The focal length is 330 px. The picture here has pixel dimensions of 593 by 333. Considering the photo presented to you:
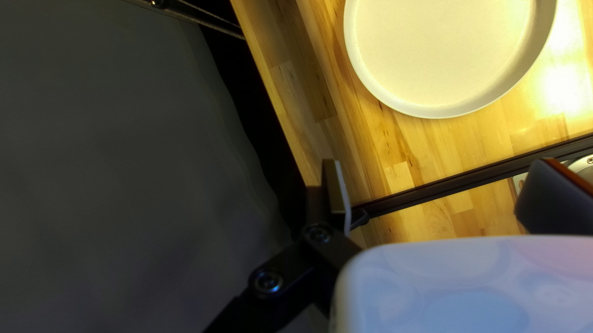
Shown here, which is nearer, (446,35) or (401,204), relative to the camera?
(446,35)

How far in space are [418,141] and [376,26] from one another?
0.553ft

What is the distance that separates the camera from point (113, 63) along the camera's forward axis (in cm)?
42.0

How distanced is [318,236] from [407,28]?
41.1 cm

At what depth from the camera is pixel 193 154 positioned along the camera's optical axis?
0.50 m

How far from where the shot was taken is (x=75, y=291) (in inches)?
11.92

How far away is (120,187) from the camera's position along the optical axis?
1.229ft

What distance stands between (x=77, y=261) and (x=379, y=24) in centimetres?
43.9

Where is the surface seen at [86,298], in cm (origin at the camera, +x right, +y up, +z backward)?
(-19.5, -11.6, -30.9)

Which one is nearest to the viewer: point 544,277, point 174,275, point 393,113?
point 544,277

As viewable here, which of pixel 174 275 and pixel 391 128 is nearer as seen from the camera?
pixel 174 275

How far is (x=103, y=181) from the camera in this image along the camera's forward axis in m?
0.36

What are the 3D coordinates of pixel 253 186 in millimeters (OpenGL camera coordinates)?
(-76, -22, -614)

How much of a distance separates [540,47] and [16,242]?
1.920 feet

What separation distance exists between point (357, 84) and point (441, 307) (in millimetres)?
428

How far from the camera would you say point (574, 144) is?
44.1cm

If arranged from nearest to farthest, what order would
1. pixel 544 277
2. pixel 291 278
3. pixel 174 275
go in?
pixel 544 277
pixel 291 278
pixel 174 275

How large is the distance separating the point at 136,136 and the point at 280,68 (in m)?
0.21

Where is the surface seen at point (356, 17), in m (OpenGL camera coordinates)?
(0.081, 0.206, -0.432)

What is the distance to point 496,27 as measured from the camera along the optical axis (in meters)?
0.41

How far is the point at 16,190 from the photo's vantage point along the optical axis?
0.945ft

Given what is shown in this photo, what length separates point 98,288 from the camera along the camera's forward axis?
0.32 metres
